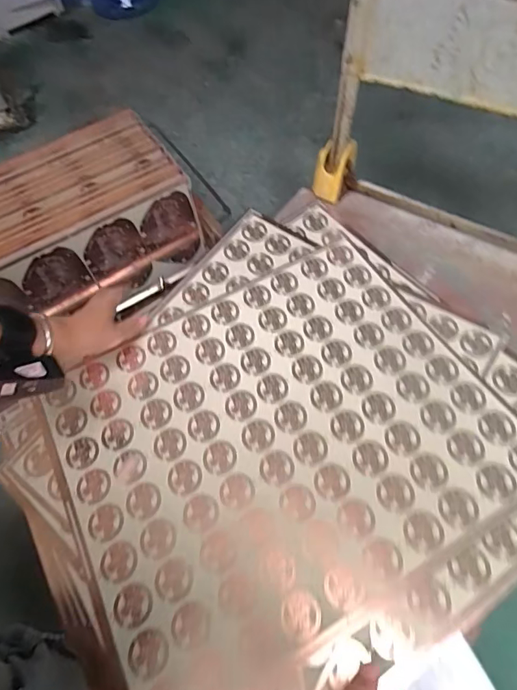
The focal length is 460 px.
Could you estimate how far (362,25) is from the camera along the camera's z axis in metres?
0.606

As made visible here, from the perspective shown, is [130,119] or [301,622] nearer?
[301,622]

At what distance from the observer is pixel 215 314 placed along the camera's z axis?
60.9cm

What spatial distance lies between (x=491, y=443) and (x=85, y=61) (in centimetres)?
148.9

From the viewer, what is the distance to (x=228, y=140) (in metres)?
1.154

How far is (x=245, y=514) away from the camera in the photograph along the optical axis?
19.20 inches

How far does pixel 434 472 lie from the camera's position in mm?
485

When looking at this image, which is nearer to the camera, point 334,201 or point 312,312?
point 312,312

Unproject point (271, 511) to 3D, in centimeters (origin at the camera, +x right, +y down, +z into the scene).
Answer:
(1.4, 16.9, 48.7)

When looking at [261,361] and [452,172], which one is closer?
[261,361]

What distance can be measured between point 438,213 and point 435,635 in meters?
0.601

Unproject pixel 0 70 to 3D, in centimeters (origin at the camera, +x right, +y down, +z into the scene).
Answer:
(-81.6, -87.4, 143.0)

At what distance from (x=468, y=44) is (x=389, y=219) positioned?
0.268 meters

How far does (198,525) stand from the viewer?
1.593ft

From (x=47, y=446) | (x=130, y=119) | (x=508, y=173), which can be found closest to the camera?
(x=47, y=446)

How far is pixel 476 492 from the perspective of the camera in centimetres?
46.8

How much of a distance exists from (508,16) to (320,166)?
0.325 meters

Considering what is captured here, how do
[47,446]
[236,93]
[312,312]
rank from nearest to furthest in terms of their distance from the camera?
[47,446] < [312,312] < [236,93]

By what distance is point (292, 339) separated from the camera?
1.919 feet

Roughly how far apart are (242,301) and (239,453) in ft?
0.664

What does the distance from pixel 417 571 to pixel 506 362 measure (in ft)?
0.847

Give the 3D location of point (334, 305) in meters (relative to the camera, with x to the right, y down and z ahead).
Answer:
(0.100, -0.054, 0.607)

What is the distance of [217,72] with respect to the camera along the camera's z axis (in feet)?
4.052
